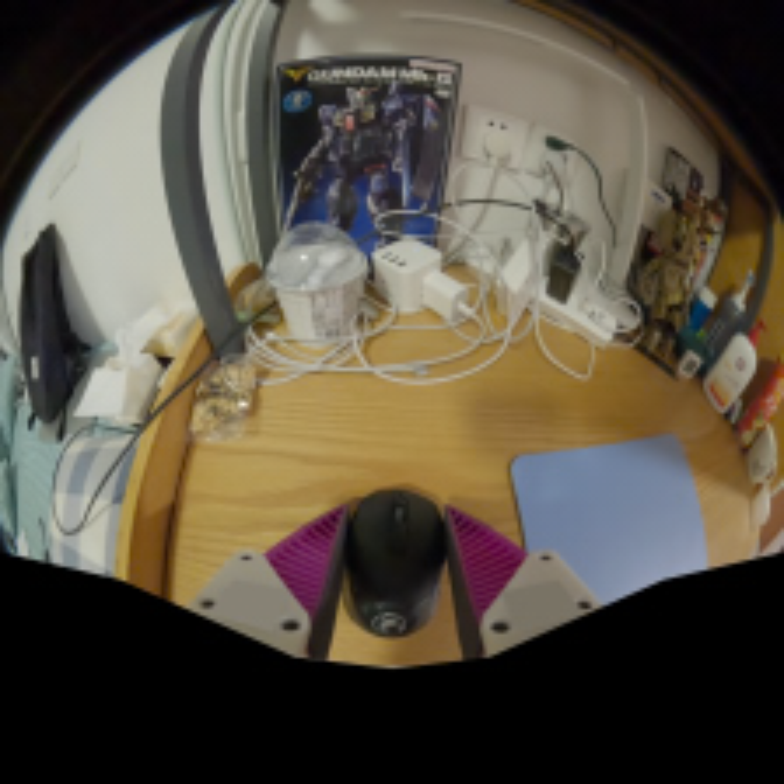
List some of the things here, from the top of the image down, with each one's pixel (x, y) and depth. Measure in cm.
1. robot figurine: [393, 145], 24.4 cm
2. white power adapter: [400, 267], 30.3 cm
3. white power adapter: [516, 292], 28.3 cm
4. white power adapter: [442, 292], 30.4 cm
5. white plastic cup: [306, 313], 26.1 cm
6. white power strip: [586, 316], 32.4 cm
7. clear plastic bag: [225, 397], 23.8 cm

